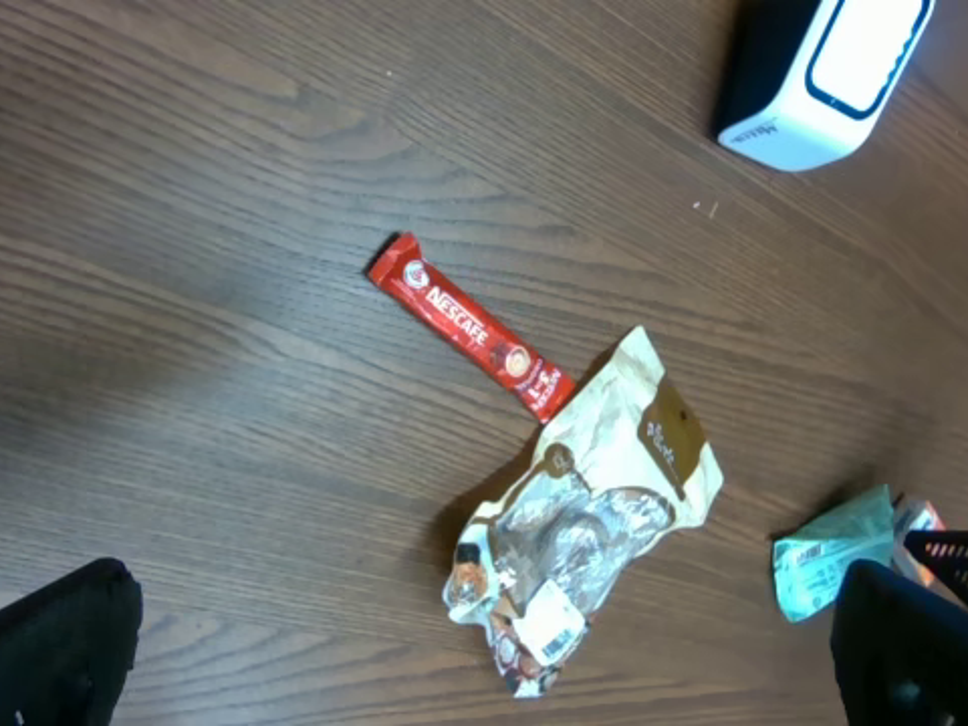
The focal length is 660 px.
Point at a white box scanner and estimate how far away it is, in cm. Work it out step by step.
Position in the image: (825, 49)
Opposite edges: (736, 48), (888, 95)
Size in the image = √((888 - 736)² + (95 - 48)²) = 159 px
True size ≈ 10.3 cm
Depth = focal length × true size / size in the image = 660 × 10.3 / 159 = 42.8 cm
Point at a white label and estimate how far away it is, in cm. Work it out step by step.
Position in the image: (551, 624)
Opposite edges: (526, 646), (569, 604)
Size in the image = √((569 - 526)² + (646 - 604)²) = 60 px
True size ≈ 3.8 cm
Depth = focal length × true size / size in the image = 660 × 3.8 / 60 = 41.8 cm
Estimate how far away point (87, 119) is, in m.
0.298
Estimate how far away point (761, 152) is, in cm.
45.8
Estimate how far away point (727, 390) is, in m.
0.498
